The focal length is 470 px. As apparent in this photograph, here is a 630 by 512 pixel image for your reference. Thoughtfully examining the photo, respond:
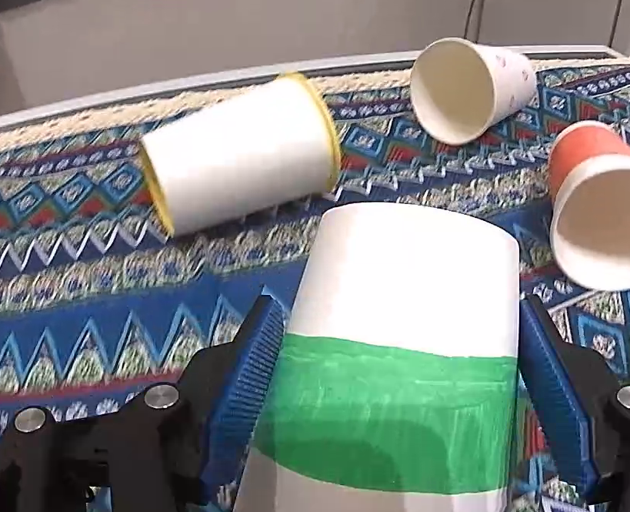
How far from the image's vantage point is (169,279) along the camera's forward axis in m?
0.232

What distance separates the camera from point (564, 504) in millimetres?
141

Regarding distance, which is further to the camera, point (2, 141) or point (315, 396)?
point (2, 141)

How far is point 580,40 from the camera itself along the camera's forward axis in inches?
31.45

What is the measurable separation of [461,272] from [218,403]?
0.054 metres

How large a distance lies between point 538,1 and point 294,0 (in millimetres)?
564

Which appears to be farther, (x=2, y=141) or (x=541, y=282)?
(x=2, y=141)

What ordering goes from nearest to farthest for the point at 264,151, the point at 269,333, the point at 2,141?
the point at 269,333 < the point at 264,151 < the point at 2,141

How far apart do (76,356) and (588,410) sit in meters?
0.202

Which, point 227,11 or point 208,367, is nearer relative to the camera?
point 208,367

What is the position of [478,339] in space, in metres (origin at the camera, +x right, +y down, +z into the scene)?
(0.032, 0.017, 0.090)

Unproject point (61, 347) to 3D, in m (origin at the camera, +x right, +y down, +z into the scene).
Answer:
(-0.121, 0.046, 0.200)

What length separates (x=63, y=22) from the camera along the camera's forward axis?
834mm

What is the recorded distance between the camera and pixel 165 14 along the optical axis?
0.897 m

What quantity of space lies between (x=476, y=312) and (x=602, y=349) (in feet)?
0.465

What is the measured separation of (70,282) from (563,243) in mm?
257

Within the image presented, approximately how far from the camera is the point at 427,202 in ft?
0.885

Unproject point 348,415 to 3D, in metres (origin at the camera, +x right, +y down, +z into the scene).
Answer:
(0.006, 0.030, 0.086)

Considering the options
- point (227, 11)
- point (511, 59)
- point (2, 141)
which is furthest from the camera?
point (227, 11)

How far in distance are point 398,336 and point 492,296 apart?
2.3 cm

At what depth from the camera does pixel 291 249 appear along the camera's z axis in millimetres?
247

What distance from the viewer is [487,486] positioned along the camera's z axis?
3.28 inches

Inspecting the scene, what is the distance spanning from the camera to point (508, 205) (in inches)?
10.58
